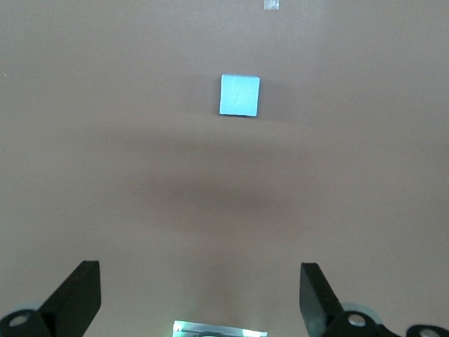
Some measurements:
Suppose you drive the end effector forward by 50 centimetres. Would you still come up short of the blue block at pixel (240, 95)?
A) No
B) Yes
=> A
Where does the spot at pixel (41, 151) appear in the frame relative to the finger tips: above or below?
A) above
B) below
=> A
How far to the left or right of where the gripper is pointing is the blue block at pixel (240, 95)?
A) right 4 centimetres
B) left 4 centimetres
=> A
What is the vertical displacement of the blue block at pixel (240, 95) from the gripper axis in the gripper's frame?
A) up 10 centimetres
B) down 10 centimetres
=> A
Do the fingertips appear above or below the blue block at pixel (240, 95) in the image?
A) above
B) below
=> B
